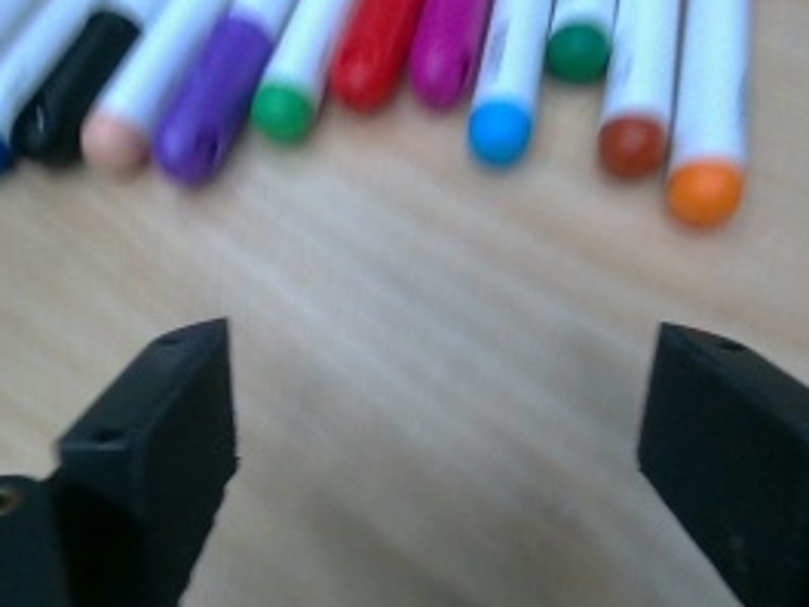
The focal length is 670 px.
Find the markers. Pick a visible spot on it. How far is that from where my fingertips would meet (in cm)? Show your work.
Where the fingertips would meet: at (425, 375), depth ≈ 11.2 cm
Markers: at (338, 75), depth ≈ 15.9 cm
Ahead = object depth - fingertip depth = 15.9 - 11.2 = 4.7 cm
Right of the fingertips ≈ -1.7 cm
Down from the fingertips ≈ -6.9 cm
Straight-line distance = sqrt(ahead^2 + right^2 + down^2) = sqrt(4.7^2 + (-1.7)^2 + (-6.9)^2) = 8.5 cm
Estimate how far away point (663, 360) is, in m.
0.09
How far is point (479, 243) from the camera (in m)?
0.15
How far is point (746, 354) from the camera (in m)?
0.09
